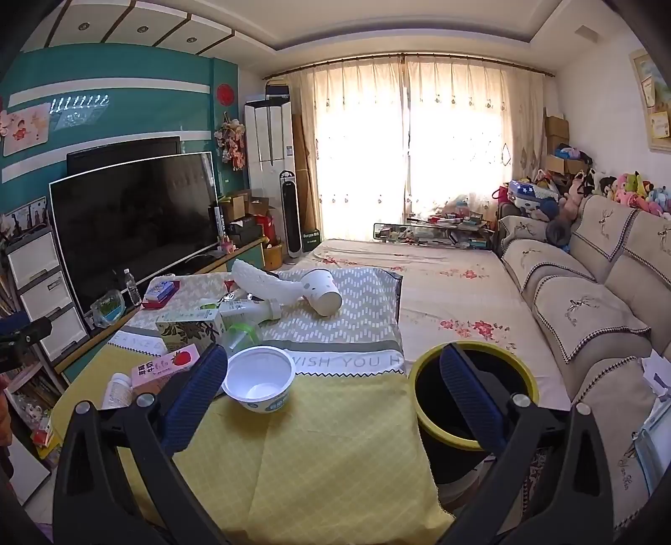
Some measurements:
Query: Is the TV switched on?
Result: No, its screen is dark.
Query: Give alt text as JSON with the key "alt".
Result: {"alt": "Grippers in front of a cluttered table in a living room with a TV, sofa and curtains"}
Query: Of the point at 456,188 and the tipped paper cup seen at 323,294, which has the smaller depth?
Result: The tipped paper cup seen at 323,294.
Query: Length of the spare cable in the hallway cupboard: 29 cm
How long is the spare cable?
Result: 29 cm
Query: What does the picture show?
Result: A robot's or hand-held device's grippers face a cloth-covered table of cups, cartons and a bowl in a living room with a large TV, a sofa and bright curtained windows.
